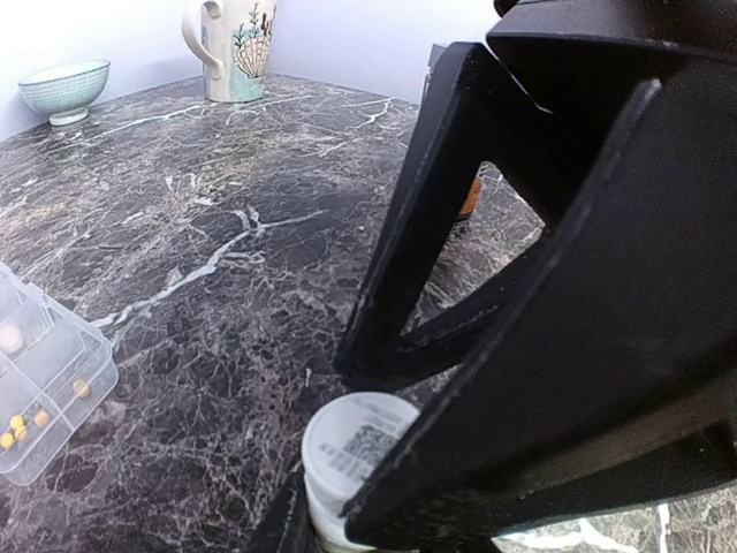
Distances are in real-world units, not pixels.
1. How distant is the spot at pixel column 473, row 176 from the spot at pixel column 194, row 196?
Approx. 0.212 m.
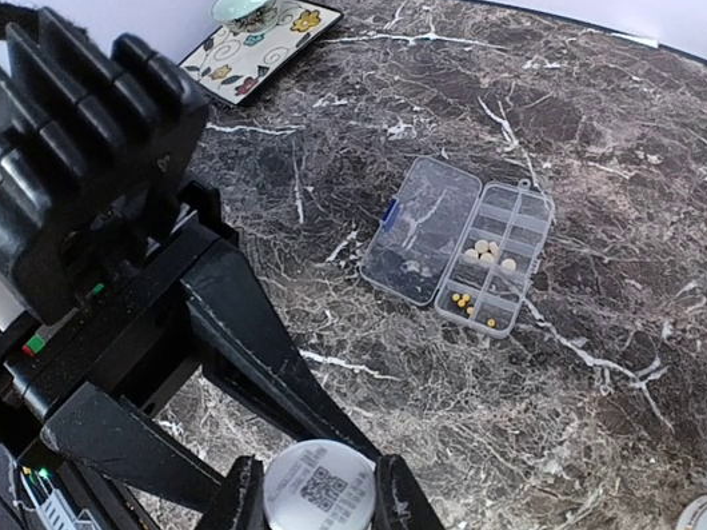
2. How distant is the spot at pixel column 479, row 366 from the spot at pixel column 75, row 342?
Approx. 0.299 m.
